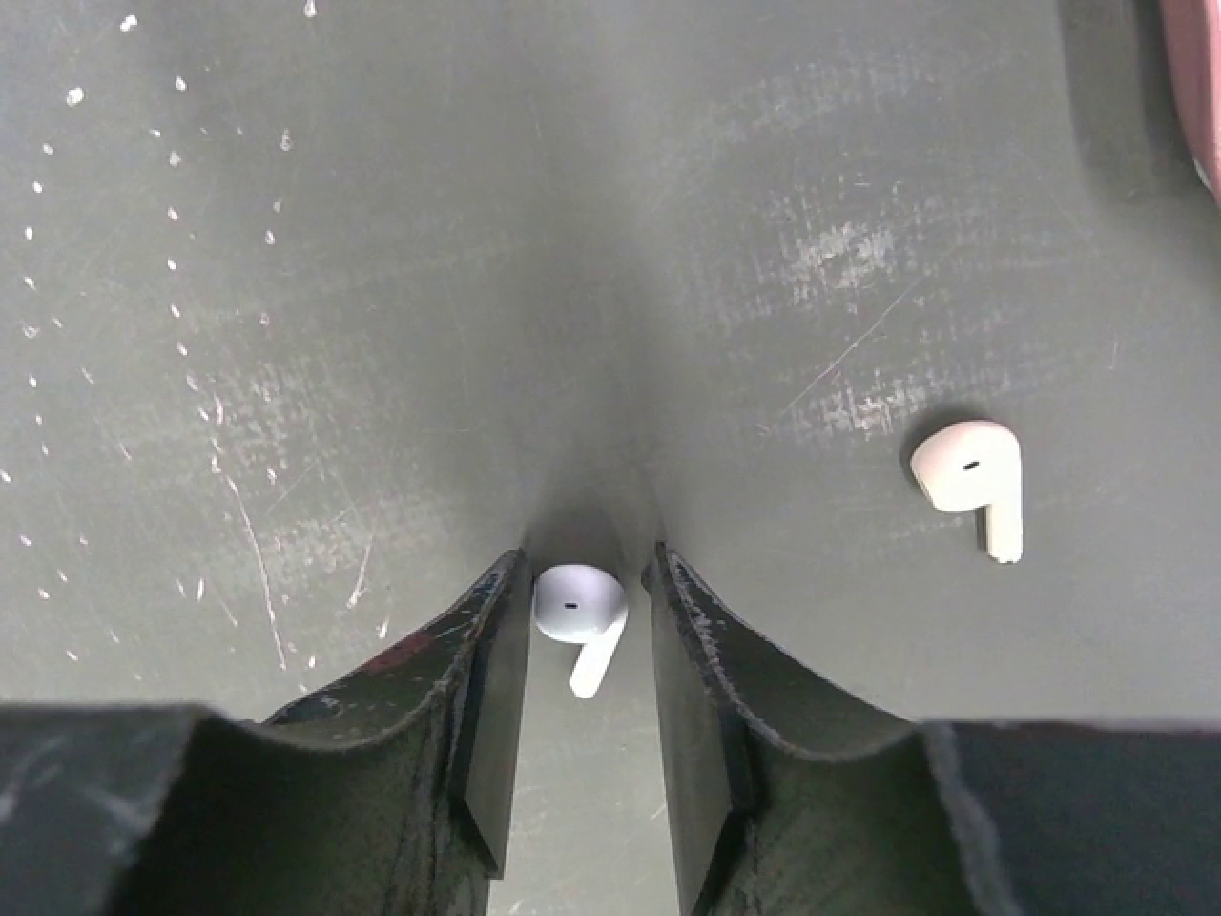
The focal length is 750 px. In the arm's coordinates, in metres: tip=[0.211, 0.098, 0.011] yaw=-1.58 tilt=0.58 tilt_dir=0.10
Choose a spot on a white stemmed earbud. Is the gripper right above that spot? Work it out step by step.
White stemmed earbud: pixel (580, 613)
Going straight down, the gripper lands at: (591, 565)
Gap right in the picture ≈ -0.002 m
Gap up in the picture ≈ -0.008 m
Picture right, in the arm's axes = (cos(yaw), sin(yaw)) = (cos(-1.58), sin(-1.58)) = (-0.009, -1.000)
Picture up, in the arm's axes = (-sin(yaw), cos(yaw)) = (1.000, -0.009)
Move = gap right × picture right + gap up × picture up = -0.002 × (-0.009, -1.000) + (-0.008) × (1.000, -0.009) = (-0.008, 0.002) m
Goal = tip + move = (0.211, 0.098) + (-0.008, 0.002) = (0.203, 0.100) m
Length of the move = √((-0.008)² + 0.002²) = 0.008 m
Lined up (within 0.02 m)? 0.008 < 0.02, so yes
